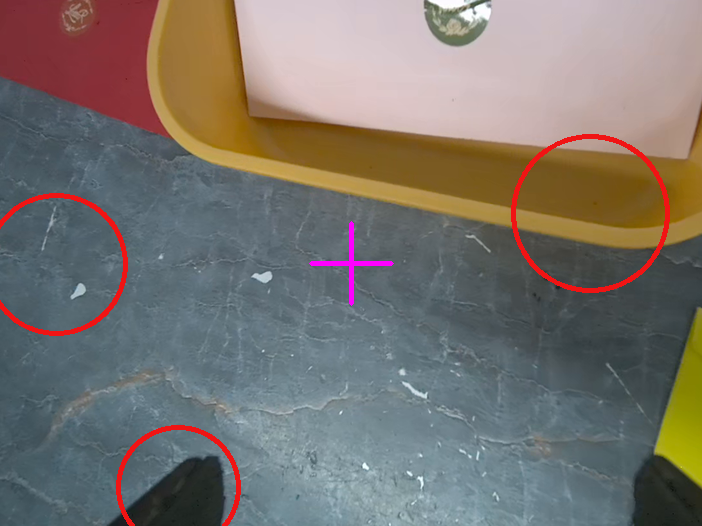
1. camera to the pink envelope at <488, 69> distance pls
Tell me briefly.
It's about 0.183 m away.
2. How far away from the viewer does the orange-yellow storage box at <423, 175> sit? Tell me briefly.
Maybe 0.218 m.
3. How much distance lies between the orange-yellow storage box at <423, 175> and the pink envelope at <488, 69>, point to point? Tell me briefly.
About 0.058 m, straight-line.
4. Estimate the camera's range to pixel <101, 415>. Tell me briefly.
Looks like 0.272 m.
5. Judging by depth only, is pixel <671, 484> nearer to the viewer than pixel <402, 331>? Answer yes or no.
Yes.
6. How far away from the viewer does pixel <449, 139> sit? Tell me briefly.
It's about 0.211 m away.
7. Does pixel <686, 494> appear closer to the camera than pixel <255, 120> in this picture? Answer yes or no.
Yes.
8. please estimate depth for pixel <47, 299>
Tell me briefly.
Approximately 0.293 m.
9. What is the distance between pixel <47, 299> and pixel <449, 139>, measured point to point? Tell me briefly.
Just about 0.252 m.
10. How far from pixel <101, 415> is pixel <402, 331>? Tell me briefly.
The distance is about 0.176 m.
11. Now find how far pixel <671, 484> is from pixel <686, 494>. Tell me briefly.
Approximately 0.004 m.
